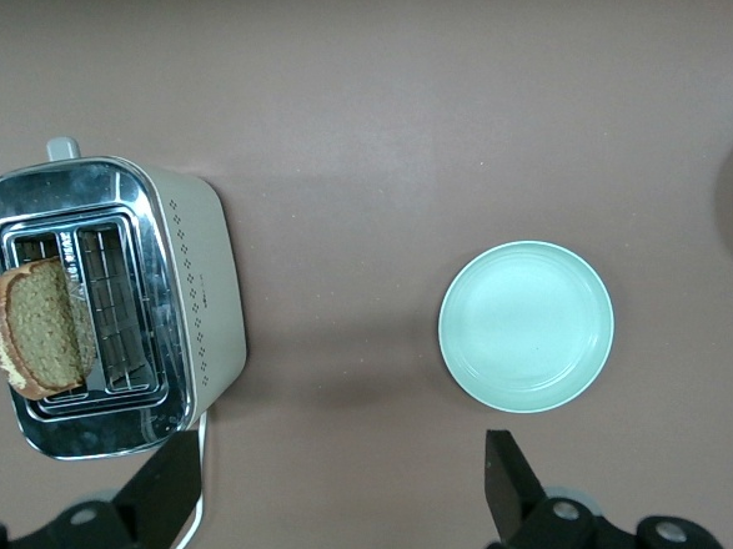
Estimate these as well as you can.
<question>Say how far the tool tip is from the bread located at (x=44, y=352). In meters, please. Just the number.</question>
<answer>0.318</answer>
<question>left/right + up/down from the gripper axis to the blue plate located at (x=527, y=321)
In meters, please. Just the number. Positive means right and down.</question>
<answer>(0.188, 0.048)</answer>
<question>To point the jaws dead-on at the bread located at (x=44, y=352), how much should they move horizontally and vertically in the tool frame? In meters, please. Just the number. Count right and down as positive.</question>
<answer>(-0.244, 0.029)</answer>
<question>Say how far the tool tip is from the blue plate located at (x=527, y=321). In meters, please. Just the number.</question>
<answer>0.442</answer>
